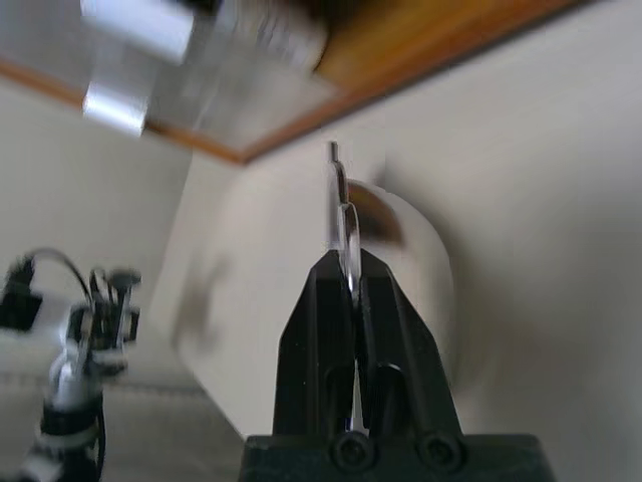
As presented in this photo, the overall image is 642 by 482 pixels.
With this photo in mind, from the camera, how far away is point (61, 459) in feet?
1.400

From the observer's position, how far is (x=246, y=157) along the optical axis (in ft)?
1.651

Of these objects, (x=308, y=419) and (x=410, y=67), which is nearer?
(x=308, y=419)

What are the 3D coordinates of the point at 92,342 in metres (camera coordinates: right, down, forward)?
(-0.235, 0.107, 0.413)

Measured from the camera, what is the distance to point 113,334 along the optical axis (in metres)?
0.424

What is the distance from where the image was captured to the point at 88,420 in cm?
43.5

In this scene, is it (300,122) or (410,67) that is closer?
(410,67)

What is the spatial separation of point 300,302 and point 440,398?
32mm

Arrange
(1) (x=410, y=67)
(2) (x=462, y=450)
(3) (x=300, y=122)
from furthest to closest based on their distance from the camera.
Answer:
(3) (x=300, y=122) → (1) (x=410, y=67) → (2) (x=462, y=450)

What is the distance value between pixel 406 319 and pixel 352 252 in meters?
0.021

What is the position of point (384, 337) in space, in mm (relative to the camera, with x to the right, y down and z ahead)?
(13, 18, 72)

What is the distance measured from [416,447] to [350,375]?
0.053 feet

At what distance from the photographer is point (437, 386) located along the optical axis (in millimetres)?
66

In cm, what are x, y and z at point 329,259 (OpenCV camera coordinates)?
(0.3, 0.4, 9.2)

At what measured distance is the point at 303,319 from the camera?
78mm

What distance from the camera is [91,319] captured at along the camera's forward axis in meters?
0.416

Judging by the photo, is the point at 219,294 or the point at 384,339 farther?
the point at 219,294

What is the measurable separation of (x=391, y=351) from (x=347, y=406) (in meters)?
0.013

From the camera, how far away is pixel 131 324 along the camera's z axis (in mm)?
441

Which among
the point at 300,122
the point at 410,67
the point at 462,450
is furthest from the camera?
the point at 300,122

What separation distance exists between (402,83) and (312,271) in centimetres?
22.8

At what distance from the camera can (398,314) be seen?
0.077m
